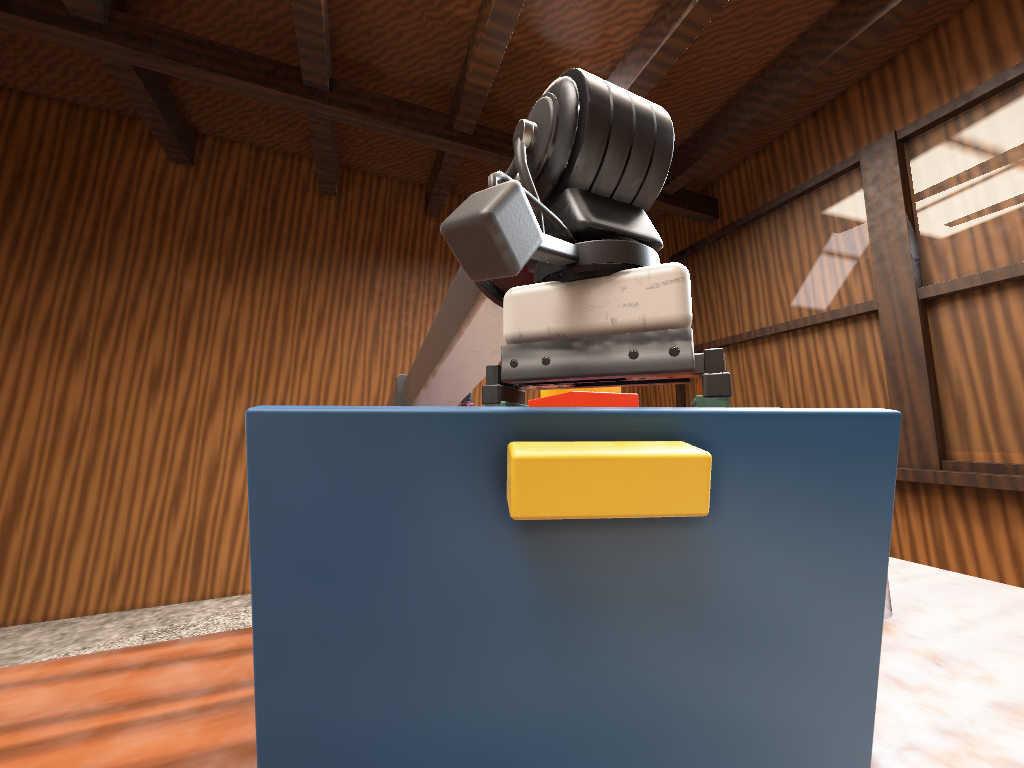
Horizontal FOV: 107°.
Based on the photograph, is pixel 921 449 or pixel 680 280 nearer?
pixel 680 280

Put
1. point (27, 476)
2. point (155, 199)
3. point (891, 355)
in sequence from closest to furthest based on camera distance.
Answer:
point (891, 355) < point (27, 476) < point (155, 199)

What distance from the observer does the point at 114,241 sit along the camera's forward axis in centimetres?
243.0

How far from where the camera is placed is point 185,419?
2.463m

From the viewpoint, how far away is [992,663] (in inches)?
18.72

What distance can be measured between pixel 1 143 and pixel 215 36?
5.096 ft

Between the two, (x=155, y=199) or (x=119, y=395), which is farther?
(x=155, y=199)

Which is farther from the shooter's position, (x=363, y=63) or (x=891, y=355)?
(x=363, y=63)

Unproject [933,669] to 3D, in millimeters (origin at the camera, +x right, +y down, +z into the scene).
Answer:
(511, 346, 464)

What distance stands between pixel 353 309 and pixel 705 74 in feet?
8.998

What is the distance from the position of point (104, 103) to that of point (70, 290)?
4.019 ft

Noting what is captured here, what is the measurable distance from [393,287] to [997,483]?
11.641ft

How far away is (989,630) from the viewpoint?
21.82 inches

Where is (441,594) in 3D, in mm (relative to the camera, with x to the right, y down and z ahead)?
(-27, 81, 148)

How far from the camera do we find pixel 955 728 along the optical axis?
37.2 cm

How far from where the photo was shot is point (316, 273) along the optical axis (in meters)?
2.858

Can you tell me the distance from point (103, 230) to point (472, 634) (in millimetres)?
3584

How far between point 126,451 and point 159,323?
817 millimetres

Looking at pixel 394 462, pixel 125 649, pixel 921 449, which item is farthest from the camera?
pixel 921 449

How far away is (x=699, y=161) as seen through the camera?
259.1cm

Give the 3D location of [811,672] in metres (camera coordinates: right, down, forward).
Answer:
(0.128, 0.123, 0.164)

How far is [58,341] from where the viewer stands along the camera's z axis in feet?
7.471

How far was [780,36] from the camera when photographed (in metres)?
2.025
